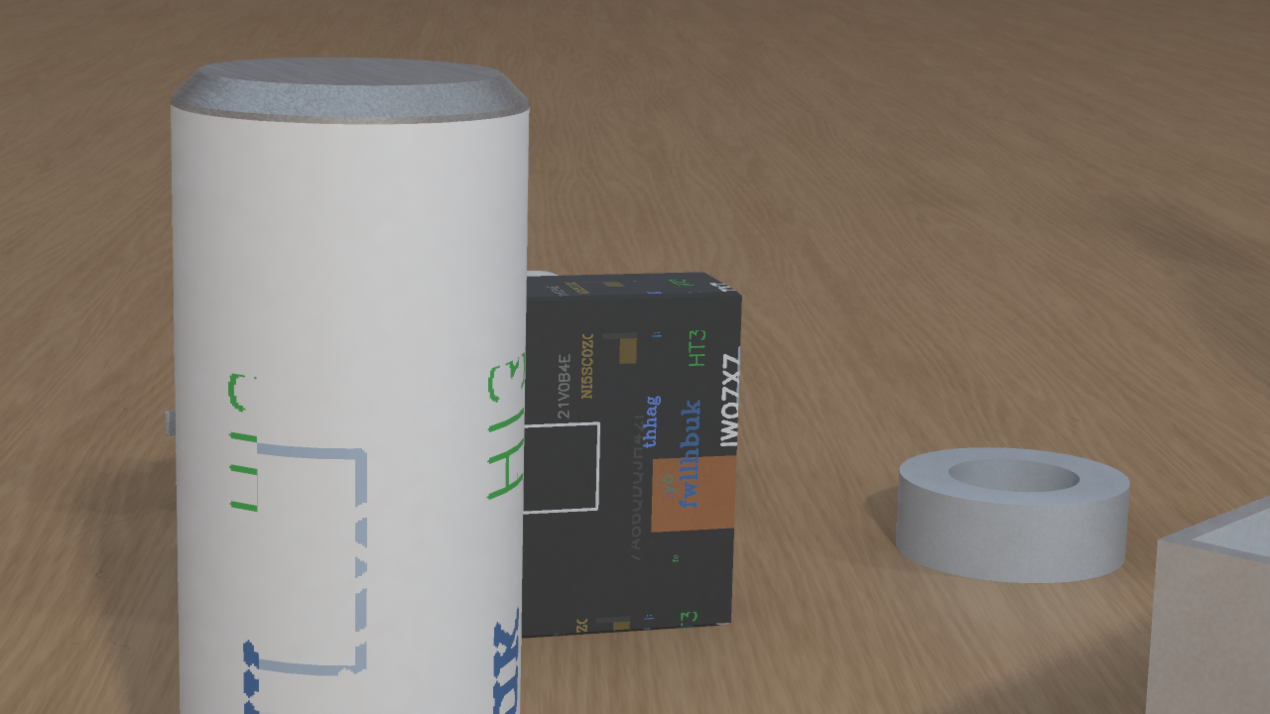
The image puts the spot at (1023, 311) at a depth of 915 mm.
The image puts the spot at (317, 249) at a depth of 341 mm.
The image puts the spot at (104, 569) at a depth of 566 mm.
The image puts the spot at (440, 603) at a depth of 356 mm.
